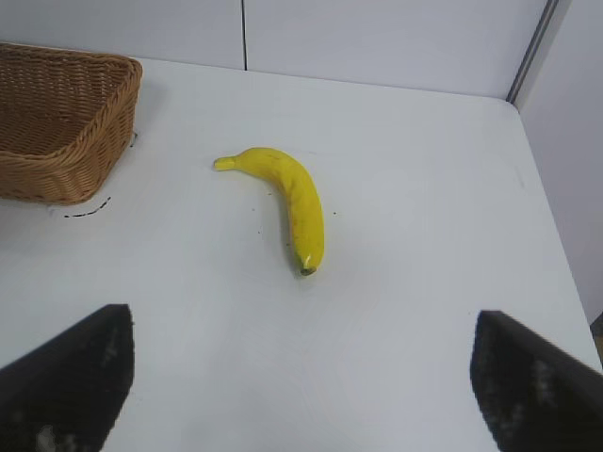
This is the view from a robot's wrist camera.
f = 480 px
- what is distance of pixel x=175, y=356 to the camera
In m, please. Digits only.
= 0.389
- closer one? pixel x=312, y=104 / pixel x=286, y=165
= pixel x=286, y=165
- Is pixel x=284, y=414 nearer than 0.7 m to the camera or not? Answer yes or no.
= yes
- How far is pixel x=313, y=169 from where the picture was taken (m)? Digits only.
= 0.562
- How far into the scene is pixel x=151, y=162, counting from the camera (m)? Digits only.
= 0.556
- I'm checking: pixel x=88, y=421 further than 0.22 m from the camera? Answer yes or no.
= no
